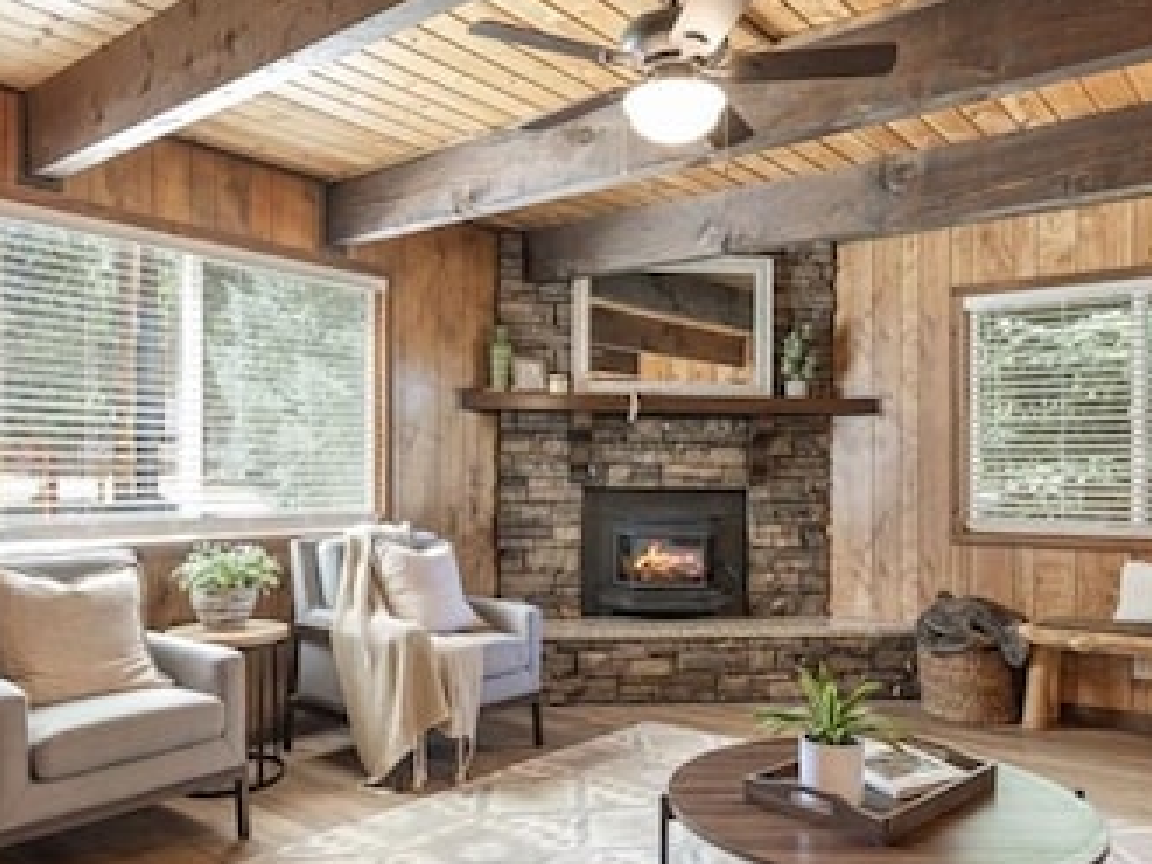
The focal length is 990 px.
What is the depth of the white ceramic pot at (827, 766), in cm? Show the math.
Endpoints: (850, 741), (850, 804)
Real span ≈ 14.6 cm
Apparent span = 804 − 741 = 63 px
Depth = focal length × real span ÷ apparent span = 990 × 14.6 ÷ 63 = 229.4 cm
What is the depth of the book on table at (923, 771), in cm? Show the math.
Endpoints: (863, 771), (970, 771)
Real span ≈ 26.3 cm
Apparent span = 970 − 863 = 107 px
Depth = focal length × real span ÷ apparent span = 990 × 26.3 ÷ 107 = 243.3 cm
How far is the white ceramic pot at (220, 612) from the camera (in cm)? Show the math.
Endpoints: (189, 602), (260, 596)
Real span ≈ 27.7 cm
Apparent span = √((260 − 189)² + (602 − 596)²) = 71 px
Depth = focal length × real span ÷ apparent span = 990 × 27.7 ÷ 71 = 386.2 cm
